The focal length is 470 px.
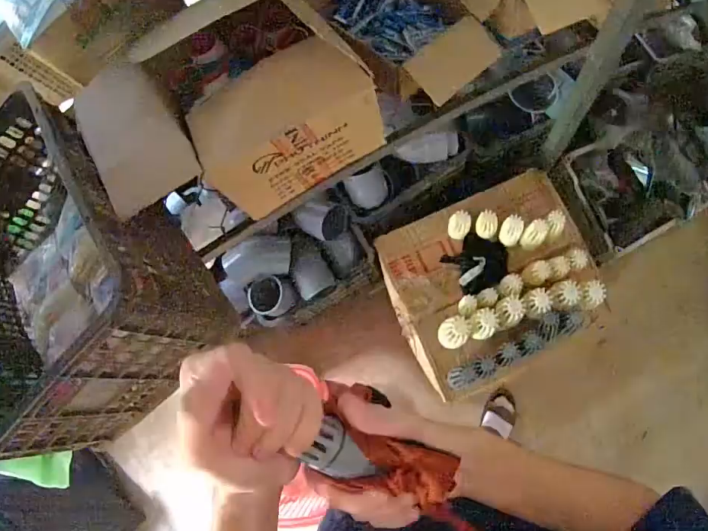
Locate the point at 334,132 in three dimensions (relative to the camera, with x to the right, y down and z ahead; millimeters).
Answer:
(-21, -166, 566)

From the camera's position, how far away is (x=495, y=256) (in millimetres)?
1099

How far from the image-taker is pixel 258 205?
64.0 cm

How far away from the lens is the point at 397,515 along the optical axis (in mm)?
283

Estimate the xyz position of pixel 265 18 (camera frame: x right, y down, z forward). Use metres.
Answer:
(-0.108, -0.345, 0.573)

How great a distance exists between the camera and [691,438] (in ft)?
4.423

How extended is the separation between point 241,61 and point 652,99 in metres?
1.175

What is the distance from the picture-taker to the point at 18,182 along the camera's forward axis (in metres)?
0.638

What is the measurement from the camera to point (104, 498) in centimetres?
124.3

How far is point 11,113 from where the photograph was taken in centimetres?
52.6

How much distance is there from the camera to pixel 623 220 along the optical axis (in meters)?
1.188

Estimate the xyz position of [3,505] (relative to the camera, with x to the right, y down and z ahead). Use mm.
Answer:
(-949, 638, 883)

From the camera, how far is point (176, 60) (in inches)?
24.34
